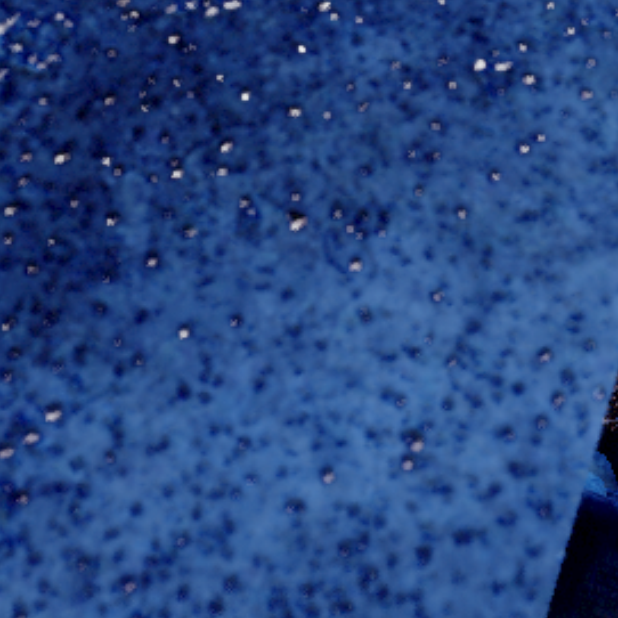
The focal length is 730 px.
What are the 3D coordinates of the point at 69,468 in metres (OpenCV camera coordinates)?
(-0.11, 0.07, 0.42)

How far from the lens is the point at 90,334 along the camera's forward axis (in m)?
0.43

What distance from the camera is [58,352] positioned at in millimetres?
431

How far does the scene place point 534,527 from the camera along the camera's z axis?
1.18 ft

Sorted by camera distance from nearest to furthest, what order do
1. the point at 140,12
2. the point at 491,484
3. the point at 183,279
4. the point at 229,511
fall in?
the point at 491,484
the point at 229,511
the point at 183,279
the point at 140,12

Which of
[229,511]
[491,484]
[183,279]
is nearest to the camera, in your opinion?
[491,484]

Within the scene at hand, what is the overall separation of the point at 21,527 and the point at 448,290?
24 cm

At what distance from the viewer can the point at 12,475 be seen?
0.42 m

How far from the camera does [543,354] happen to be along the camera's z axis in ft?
1.22

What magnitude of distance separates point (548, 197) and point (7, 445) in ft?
1.00

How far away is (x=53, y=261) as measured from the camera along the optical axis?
17.4 inches

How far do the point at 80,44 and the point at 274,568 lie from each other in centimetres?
32

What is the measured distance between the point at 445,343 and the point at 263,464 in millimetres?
107

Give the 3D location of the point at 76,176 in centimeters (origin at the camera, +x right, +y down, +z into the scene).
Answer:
(-13, -8, 45)

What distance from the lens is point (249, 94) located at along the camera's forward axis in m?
0.43

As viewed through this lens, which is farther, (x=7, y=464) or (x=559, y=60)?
(x=7, y=464)

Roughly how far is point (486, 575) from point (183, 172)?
0.87 ft

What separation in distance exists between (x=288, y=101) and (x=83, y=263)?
143mm

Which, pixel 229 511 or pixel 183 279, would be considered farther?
pixel 183 279

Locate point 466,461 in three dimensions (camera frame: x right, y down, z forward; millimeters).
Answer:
(80, 74, 373)

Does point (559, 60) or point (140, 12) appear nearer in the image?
point (559, 60)

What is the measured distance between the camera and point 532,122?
393 mm

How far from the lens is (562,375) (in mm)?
368
